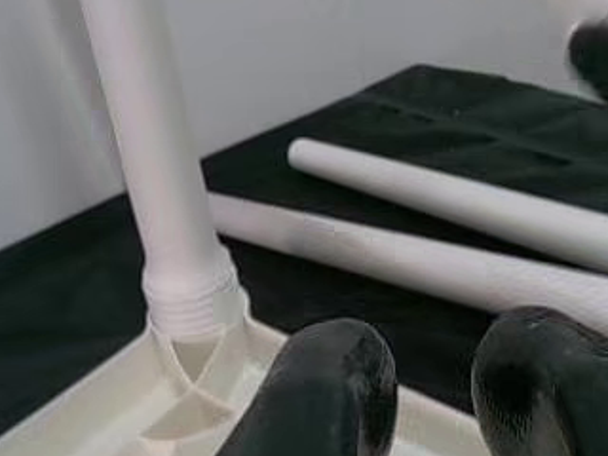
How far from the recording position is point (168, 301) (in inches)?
13.68

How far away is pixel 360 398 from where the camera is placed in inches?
3.05

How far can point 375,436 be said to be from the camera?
3.23 inches

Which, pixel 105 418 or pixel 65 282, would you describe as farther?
pixel 65 282

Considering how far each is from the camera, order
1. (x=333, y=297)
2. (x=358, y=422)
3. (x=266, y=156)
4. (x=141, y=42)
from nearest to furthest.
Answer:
(x=358, y=422), (x=141, y=42), (x=333, y=297), (x=266, y=156)

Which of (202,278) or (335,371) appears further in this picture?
(202,278)

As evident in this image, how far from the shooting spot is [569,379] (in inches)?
2.83

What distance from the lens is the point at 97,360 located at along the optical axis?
42.6 cm

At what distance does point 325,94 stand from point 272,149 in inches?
3.21

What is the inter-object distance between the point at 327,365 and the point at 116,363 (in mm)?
299

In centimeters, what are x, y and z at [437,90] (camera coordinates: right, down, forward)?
(13.9, -14.0, 79.9)

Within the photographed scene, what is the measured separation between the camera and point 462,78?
814mm

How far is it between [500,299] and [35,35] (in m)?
0.323

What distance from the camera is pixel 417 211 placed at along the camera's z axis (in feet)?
1.815

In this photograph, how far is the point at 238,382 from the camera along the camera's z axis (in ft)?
1.218

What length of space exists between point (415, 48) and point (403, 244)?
1.304 ft

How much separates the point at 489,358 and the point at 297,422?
0.110 ft

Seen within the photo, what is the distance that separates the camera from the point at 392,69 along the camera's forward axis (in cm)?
78.2

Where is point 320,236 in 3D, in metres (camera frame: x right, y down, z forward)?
(0.011, 0.006, 0.475)

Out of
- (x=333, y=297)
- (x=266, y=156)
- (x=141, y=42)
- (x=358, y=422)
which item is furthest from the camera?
(x=266, y=156)

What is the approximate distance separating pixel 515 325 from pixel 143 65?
0.243m

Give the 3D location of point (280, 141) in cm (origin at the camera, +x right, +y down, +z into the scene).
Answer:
(-2.0, -7.6, 70.5)

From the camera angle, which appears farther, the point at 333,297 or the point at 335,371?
the point at 333,297
